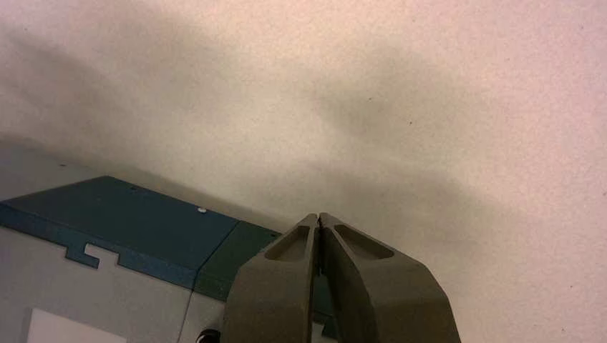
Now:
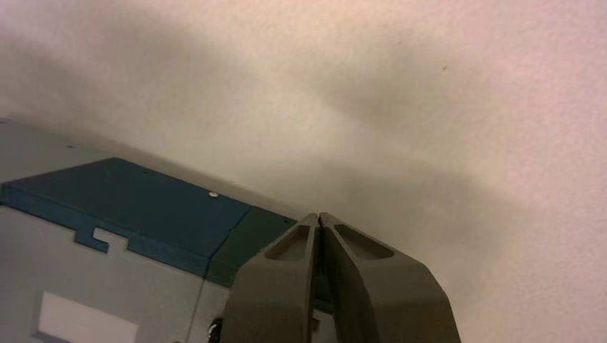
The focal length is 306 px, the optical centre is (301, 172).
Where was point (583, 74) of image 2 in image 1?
[527, 132]
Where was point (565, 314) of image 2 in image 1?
out of view
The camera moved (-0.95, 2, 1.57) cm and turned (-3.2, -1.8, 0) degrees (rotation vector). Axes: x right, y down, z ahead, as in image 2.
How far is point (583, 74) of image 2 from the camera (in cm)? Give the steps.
Match in image 1: (527, 132)
Lens distortion: small
With the camera's turn undone = (527, 132) rotated by (3.2, 1.8, 0) degrees = (544, 113)
Disparity in x = 544 − 583 = -39 px
Pixels from centre = 544 − 301 = 243 px
Depth = (focal length × move right − pixels from centre × move ahead) ÷ disparity = (306 × (-0.95) − 243 × 1.57) ÷ (-39) = (-290.7 − 381.51) ÷ (-39) = -672.21 ÷ (-39) = 17.2 cm
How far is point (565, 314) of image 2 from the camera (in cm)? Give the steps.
Match in image 1: out of view, so can't triangulate
Estimated depth ≈ 20.2 cm
